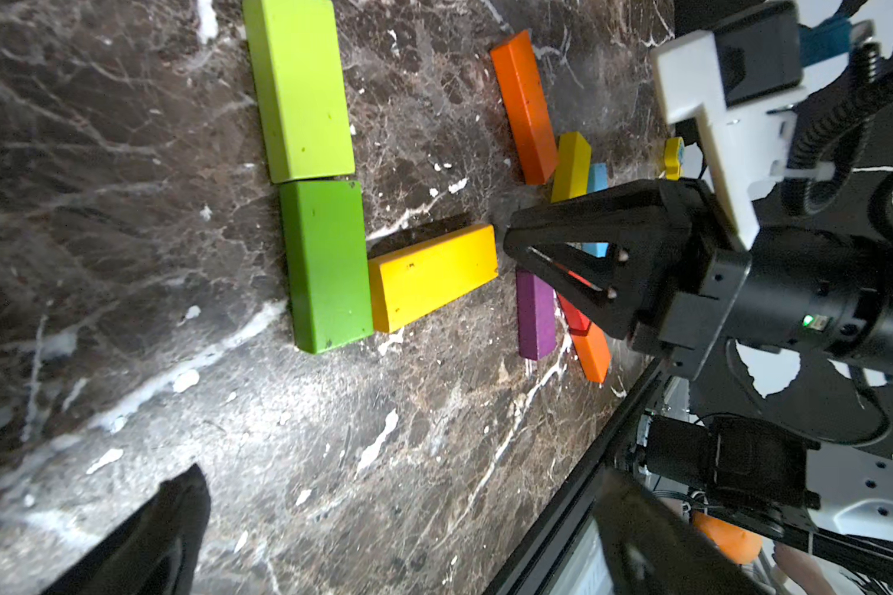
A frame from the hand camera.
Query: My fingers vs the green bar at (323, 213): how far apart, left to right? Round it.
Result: It's 1 inch to the left.
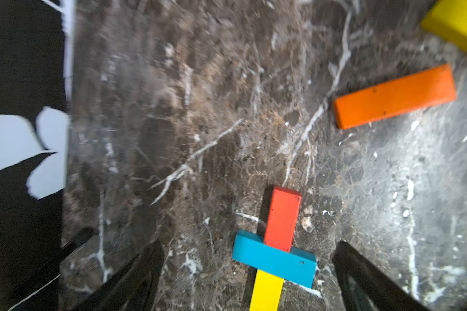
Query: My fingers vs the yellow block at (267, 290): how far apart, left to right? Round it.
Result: It's 1 inch to the right.
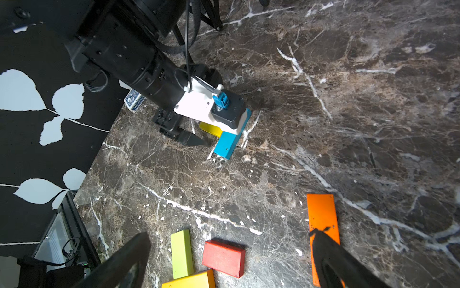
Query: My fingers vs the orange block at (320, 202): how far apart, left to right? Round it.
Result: It's 4 inches to the right.
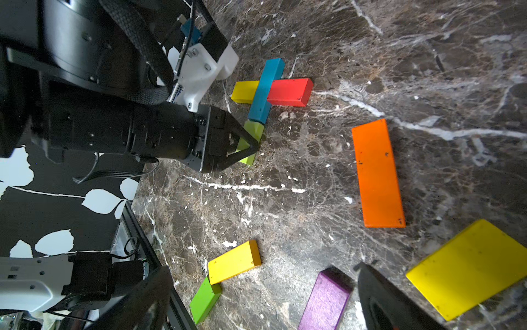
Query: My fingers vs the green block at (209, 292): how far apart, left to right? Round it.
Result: It's 3 inches to the left.
